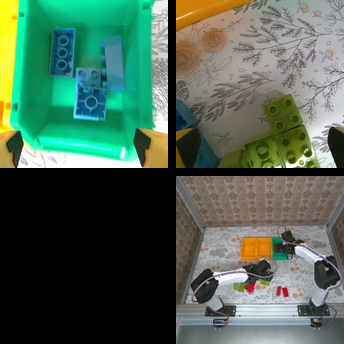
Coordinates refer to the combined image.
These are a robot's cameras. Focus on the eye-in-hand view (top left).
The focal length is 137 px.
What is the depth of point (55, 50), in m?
0.183
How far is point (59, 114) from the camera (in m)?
0.194
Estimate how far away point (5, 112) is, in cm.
13.2
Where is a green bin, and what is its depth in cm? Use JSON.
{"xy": [30, 52], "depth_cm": 14.0}
